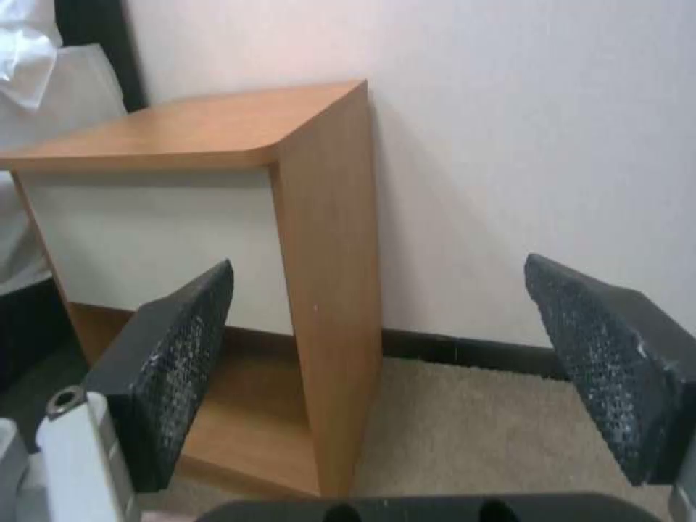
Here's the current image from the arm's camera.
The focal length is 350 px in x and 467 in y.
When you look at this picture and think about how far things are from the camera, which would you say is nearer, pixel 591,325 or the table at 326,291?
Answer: Looks like pixel 591,325.
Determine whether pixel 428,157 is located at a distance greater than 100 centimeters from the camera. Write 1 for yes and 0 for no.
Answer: 0
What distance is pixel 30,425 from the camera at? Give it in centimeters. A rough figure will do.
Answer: Somewhere near 60 centimeters.
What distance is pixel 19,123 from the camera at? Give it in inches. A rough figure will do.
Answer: Maybe 20 inches.
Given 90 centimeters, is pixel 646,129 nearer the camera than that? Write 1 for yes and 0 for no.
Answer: 1
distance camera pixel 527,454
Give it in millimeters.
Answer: I'd estimate 592 millimeters.
